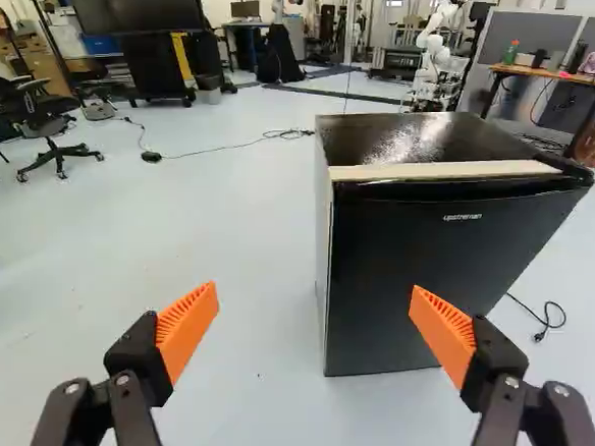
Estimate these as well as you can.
**Question:** From where this photo was taken, how far away is the surface at (x=66, y=268)? Tell me briefly.
**Answer:** Approximately 1330 millimeters.

**Question:** Report the depth value at the fridge @ (x=429, y=277). Tell me briefly.
**Answer:** Approximately 509 millimeters.

**Question:** Tell which is farther away: the surface at (x=299, y=282) or the surface at (x=432, y=49). Tell me briefly.
**Answer:** the surface at (x=432, y=49)

